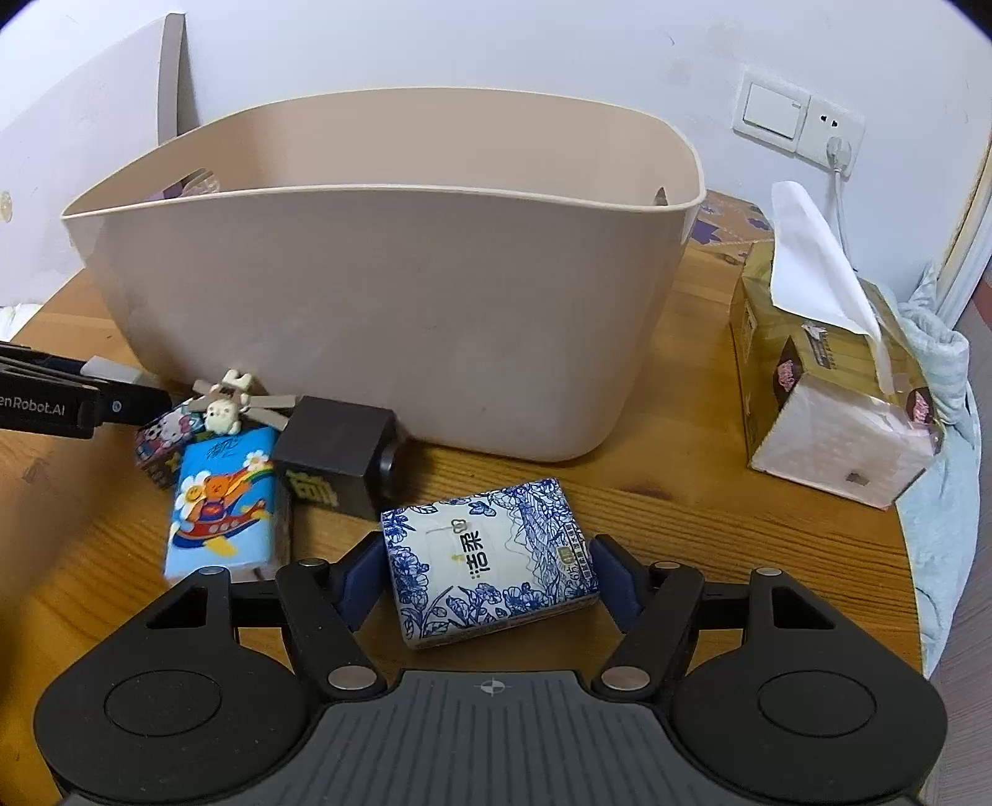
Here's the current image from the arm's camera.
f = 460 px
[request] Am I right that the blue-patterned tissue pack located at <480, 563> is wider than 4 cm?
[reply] Yes
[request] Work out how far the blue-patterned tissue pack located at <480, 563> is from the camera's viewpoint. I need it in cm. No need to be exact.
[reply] Approx. 12 cm
